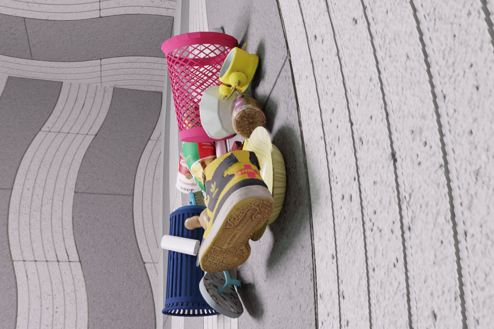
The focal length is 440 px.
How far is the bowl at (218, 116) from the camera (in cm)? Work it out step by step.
Edge pixels: (217, 85), (218, 140)
True size across the line of sight ≈ 11.6 cm
Size in pixels = √((218 − 217)² + (140 − 85)²) = 55 px
Distance from the camera = focal length × true size ÷ size in pixels = 440 × 11.6 ÷ 55 = 92.8 cm
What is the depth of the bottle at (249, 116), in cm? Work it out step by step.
Edge pixels: (247, 94), (247, 138)
True size across the line of sight ≈ 8.5 cm
Size in pixels = 138 − 94 = 44 px
Distance from the camera = focal length × true size ÷ size in pixels = 440 × 8.5 ÷ 44 = 85.0 cm
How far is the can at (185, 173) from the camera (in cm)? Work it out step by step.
Edge pixels: (180, 152), (199, 191)
True size across the line of sight ≈ 13.7 cm
Size in pixels = √((199 − 180)² + (191 − 152)²) = 43 px
Distance from the camera = focal length × true size ÷ size in pixels = 440 × 13.7 ÷ 43 = 140.2 cm
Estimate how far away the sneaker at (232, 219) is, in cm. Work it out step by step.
Edge pixels: (242, 150), (233, 268)
True size across the line of sight ≈ 18.8 cm
Size in pixels = √((242 − 233)² + (268 − 150)²) = 118 px
Distance from the camera = focal length × true size ÷ size in pixels = 440 × 18.8 ÷ 118 = 70.1 cm
